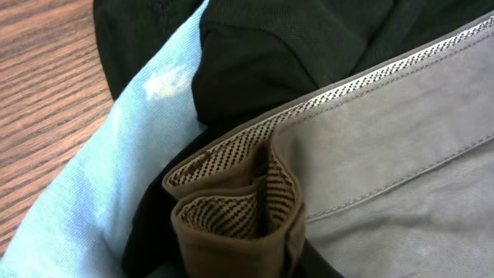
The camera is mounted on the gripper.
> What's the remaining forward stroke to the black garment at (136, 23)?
3.4 cm
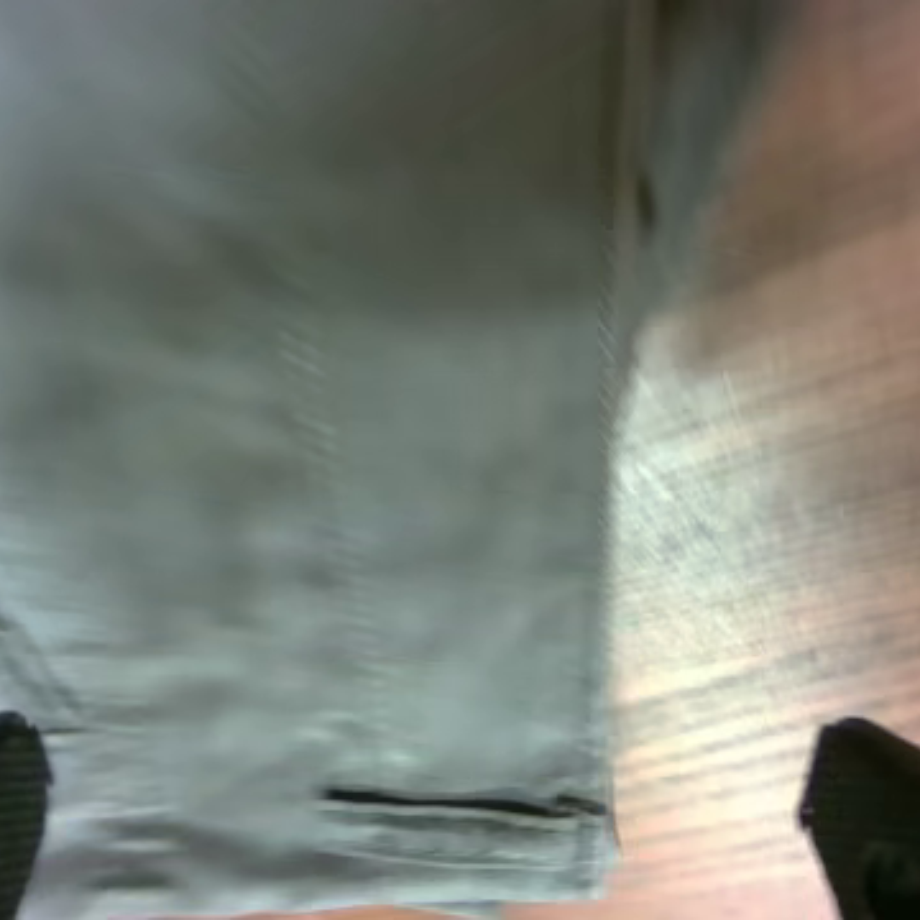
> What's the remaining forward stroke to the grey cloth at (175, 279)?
5.1 cm
